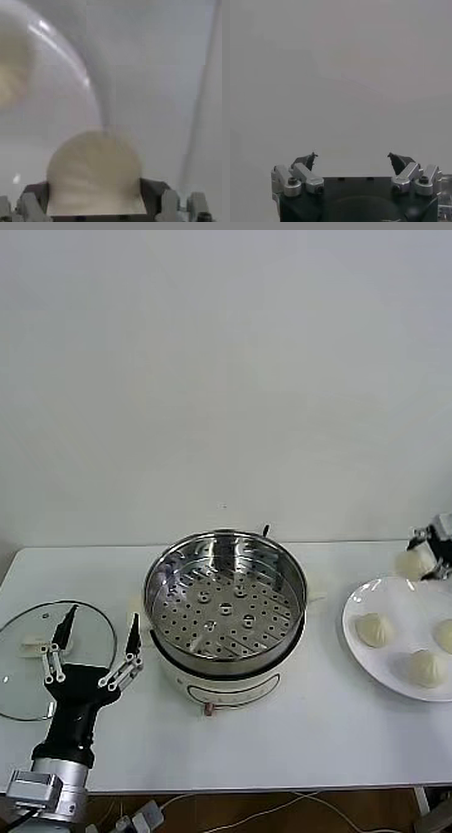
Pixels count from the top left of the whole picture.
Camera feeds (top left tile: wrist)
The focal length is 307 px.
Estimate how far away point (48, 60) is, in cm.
34.2
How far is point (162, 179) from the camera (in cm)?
43.5
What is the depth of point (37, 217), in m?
0.157
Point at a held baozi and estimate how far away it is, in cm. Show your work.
Position in the image: (94, 169)
Opposite edges: (46, 172), (140, 172)
Span in the image = 140 - 46 = 94 px
Actual span ~ 7.5 cm
Distance = focal length * actual span / span in the image = 307 * 7.5 / 94 = 24.5 cm
